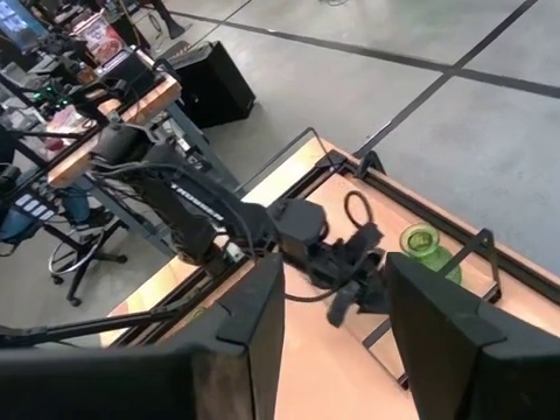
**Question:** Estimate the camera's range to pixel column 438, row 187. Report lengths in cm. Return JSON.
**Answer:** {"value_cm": 180}

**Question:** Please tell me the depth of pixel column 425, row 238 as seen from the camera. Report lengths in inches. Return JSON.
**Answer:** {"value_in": 19}

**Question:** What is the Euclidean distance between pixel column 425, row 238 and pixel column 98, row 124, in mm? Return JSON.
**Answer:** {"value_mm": 1804}

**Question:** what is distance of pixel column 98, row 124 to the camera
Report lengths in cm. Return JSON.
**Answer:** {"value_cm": 186}

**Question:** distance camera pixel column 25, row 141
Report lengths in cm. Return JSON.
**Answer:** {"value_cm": 213}

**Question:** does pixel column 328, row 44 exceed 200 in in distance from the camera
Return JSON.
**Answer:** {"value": false}

